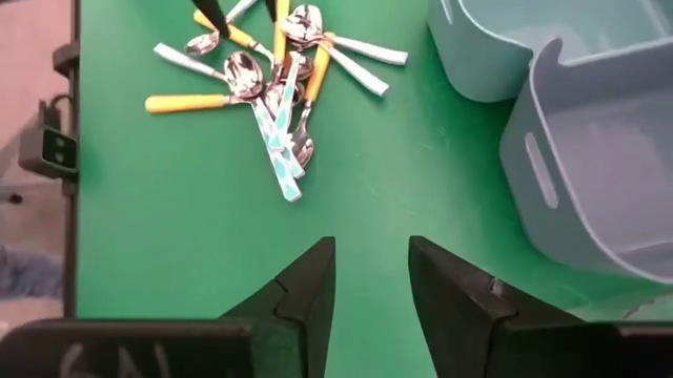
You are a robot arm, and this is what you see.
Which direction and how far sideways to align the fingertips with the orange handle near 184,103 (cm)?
19.0 to the left

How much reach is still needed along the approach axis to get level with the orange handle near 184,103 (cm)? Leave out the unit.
30.6

